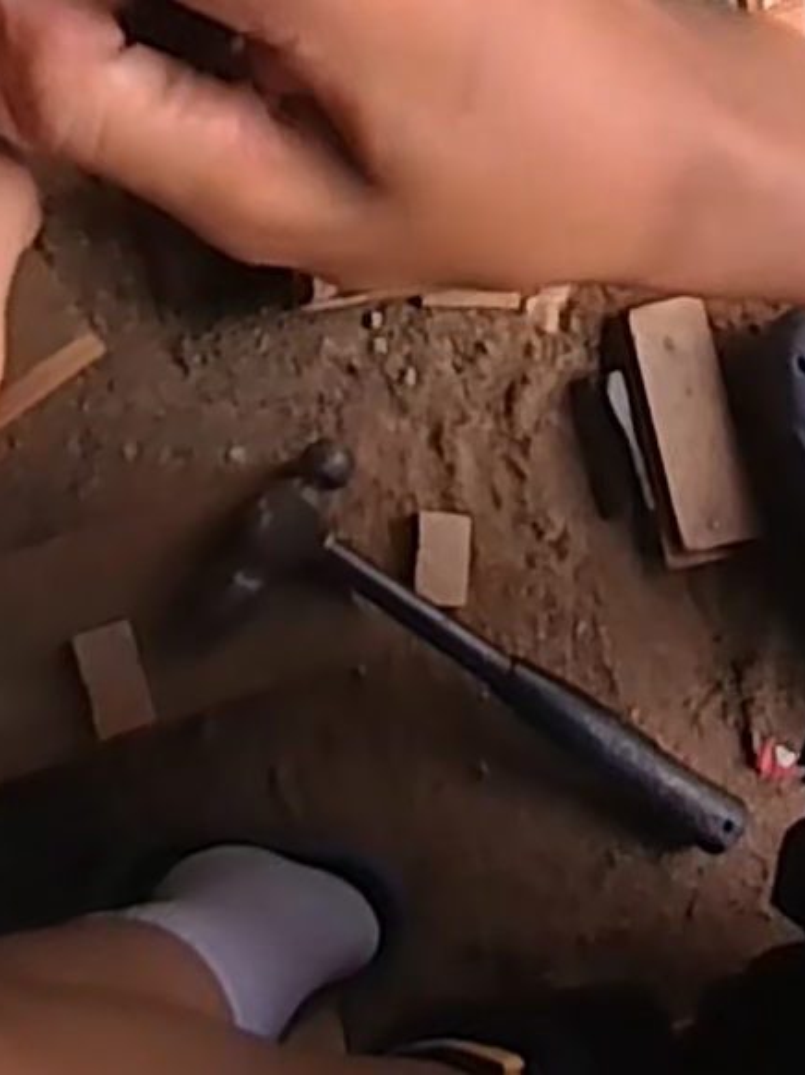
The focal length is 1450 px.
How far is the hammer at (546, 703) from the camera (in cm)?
74.8
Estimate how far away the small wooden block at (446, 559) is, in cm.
78.3
